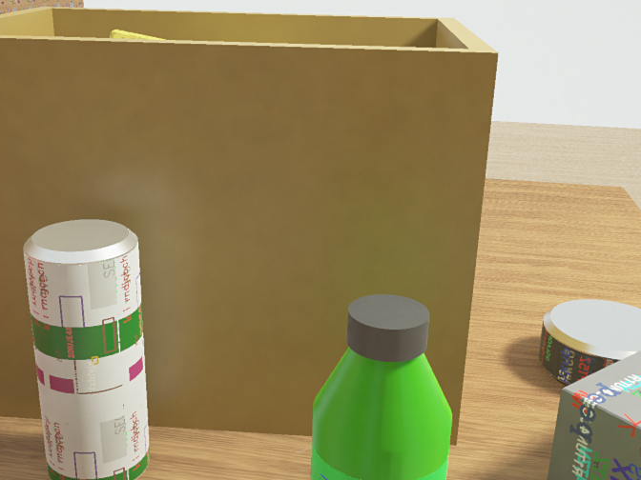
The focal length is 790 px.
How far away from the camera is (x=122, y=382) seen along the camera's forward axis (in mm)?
381

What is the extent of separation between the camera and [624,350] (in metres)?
0.493

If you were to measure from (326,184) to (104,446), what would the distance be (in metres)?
0.171

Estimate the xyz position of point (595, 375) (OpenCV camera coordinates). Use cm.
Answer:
(14.0, 6.9, 40.4)

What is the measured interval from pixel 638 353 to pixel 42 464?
0.327 metres

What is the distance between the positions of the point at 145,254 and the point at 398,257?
0.135m

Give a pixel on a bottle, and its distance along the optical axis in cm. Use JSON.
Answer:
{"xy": [382, 400], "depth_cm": 28.4}

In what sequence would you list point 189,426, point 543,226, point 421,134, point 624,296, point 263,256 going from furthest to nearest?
point 543,226 > point 624,296 > point 189,426 > point 263,256 > point 421,134

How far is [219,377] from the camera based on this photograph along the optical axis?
0.444 metres

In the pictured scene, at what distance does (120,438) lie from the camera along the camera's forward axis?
39.0cm

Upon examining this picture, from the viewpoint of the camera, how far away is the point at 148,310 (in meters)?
0.432

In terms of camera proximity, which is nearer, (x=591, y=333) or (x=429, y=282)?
(x=429, y=282)

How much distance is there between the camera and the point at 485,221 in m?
0.827

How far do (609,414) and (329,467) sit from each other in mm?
153

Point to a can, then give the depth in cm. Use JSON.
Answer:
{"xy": [594, 336], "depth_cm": 50.9}

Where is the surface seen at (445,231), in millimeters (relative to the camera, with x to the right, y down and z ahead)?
(64, -4, 407)

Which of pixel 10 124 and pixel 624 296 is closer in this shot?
pixel 10 124

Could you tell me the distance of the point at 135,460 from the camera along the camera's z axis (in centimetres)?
40.2

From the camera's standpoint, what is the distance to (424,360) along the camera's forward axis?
0.296 m
